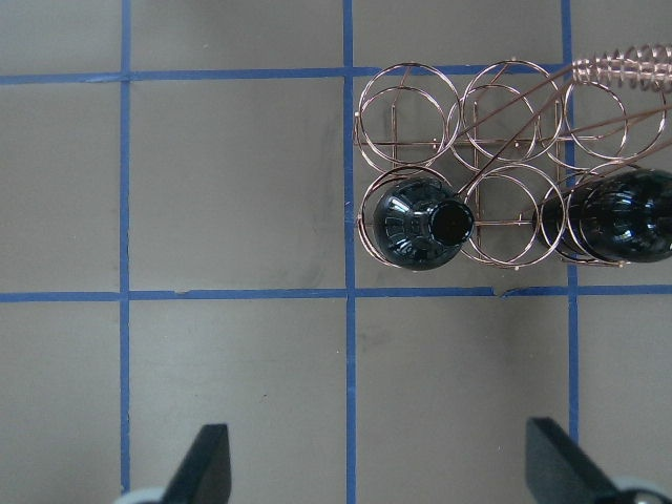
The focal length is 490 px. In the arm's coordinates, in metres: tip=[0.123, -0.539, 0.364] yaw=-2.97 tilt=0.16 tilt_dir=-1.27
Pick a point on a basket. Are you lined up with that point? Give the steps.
Basket: pixel (473, 146)
Spot straight below the gripper: (358, 326)
Offset right in the picture ≈ 0.127 m
Offset up in the picture ≈ 0.191 m
Picture right, in the arm's axes = (cos(yaw), sin(yaw)) = (cos(-2.97), sin(-2.97)) = (-0.985, -0.171)
Picture up, in the arm's axes = (-sin(yaw), cos(yaw)) = (0.171, -0.985)
Move = offset right × picture right + offset up × picture up = 0.127 × (-0.985, -0.171) + 0.191 × (0.171, -0.985) = (-0.092, -0.210) m
Goal = tip + move = (0.123, -0.539) + (-0.092, -0.210) = (0.031, -0.749) m
Length of the move = √((-0.092)² + (-0.210)²) = 0.229 m
Lined up (within 0.02 m)? 0.229 ≥ 0.02, so no
